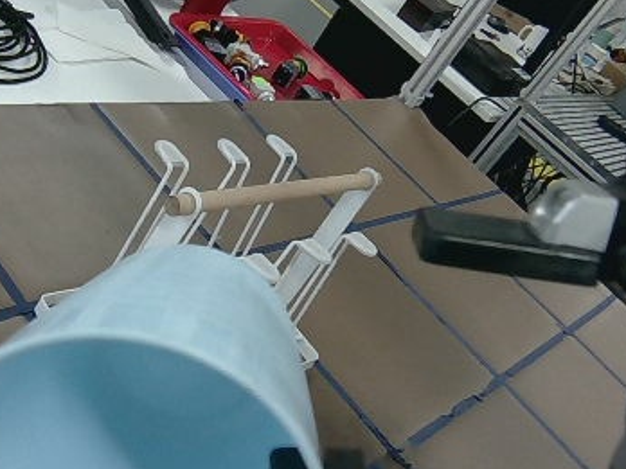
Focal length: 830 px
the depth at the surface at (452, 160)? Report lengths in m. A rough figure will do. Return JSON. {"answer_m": 1.37}
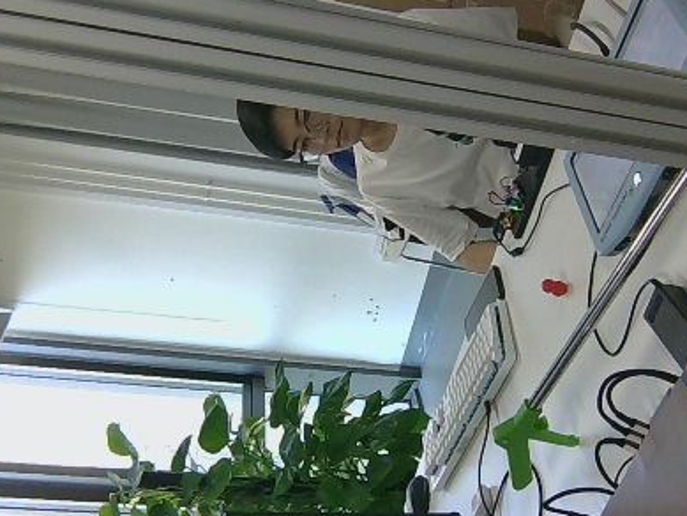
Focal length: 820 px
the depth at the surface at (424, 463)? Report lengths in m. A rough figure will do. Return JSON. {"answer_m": 1.65}
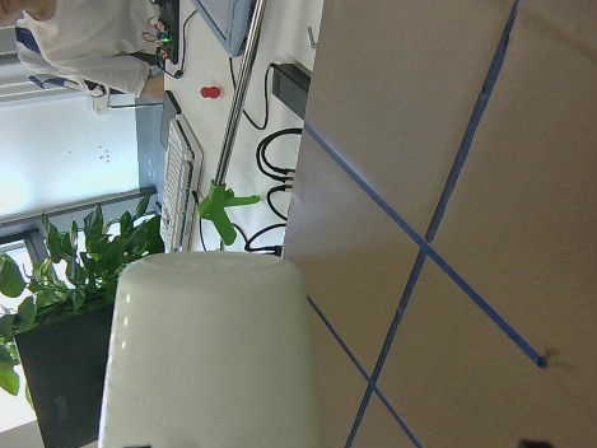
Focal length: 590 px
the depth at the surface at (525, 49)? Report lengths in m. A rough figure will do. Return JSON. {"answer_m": 0.44}
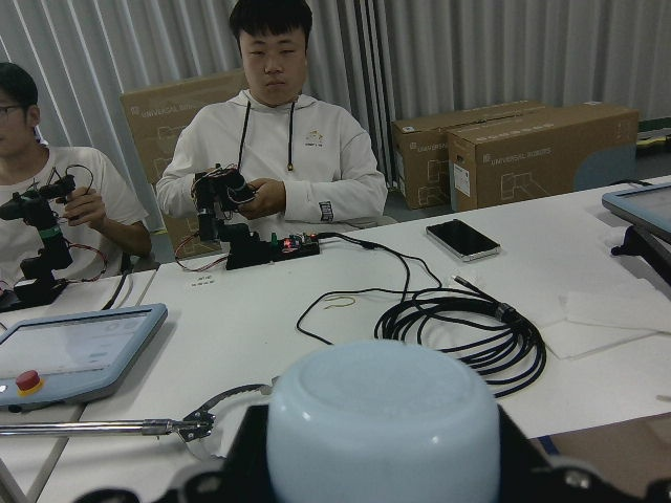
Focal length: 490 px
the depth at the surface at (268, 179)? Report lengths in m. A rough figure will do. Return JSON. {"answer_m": 1.24}
